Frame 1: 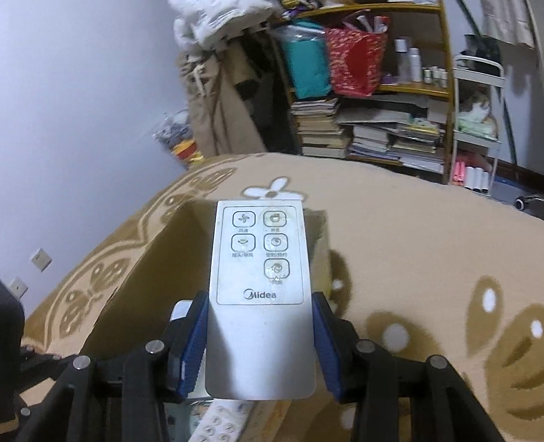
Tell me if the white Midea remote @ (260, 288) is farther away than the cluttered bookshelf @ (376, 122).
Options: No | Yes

No

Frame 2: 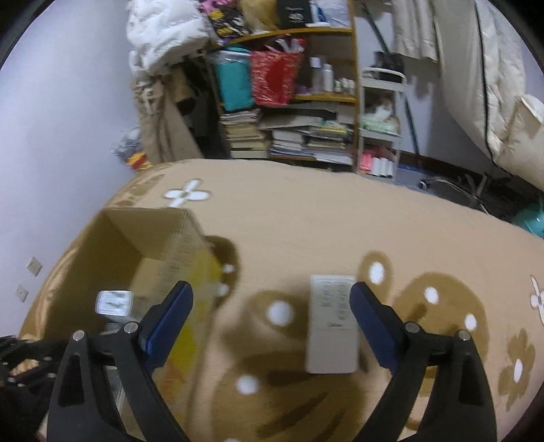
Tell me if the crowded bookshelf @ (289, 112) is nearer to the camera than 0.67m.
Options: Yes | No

No

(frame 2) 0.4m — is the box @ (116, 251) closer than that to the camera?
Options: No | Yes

Yes

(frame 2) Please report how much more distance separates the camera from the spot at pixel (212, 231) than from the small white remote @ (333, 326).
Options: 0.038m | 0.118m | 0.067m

0.118m

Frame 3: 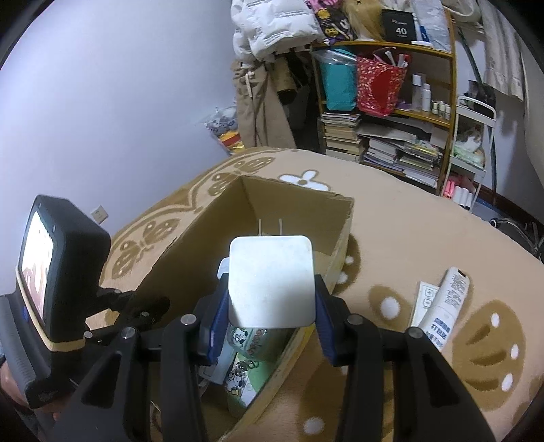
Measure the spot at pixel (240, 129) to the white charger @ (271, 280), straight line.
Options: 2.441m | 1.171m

1.171m

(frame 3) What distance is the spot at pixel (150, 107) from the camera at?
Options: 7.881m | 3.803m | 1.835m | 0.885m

0.885m

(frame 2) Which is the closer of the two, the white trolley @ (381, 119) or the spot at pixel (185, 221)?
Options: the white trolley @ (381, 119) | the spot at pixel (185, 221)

the spot at pixel (185, 221)

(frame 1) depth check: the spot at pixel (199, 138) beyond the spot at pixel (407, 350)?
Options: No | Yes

Yes

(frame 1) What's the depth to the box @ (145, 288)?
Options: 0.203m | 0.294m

0.203m

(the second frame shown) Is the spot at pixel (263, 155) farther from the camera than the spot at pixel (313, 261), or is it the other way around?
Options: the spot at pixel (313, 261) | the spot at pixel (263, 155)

the spot at pixel (263, 155)

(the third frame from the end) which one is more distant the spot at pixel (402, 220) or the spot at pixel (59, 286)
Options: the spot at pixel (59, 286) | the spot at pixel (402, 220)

the spot at pixel (59, 286)

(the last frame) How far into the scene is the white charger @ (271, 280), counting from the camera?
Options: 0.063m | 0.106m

0.106m

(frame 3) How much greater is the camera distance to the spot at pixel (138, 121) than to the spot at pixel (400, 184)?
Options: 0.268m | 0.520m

0.520m

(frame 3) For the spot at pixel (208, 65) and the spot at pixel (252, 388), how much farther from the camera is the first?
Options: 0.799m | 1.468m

0.799m

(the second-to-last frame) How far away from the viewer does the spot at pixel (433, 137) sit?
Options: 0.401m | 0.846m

0.846m

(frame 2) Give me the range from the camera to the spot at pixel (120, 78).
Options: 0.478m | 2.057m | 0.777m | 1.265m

0.777m

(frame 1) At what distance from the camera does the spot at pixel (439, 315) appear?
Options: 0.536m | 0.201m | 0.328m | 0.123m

0.201m

